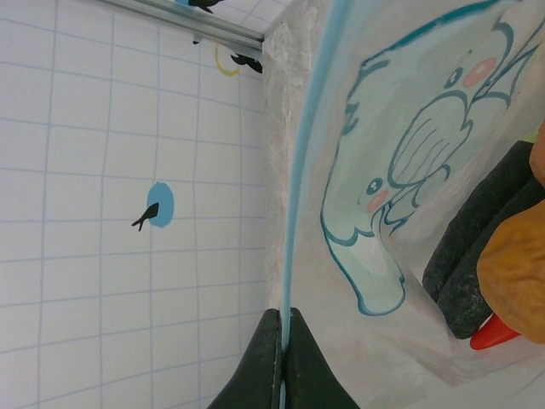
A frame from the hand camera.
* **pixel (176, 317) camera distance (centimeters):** 62.1
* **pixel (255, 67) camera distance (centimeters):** 76.5
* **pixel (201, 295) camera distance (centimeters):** 65.0
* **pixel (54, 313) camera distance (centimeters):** 52.1
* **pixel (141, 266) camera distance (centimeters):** 59.6
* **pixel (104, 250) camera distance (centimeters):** 56.7
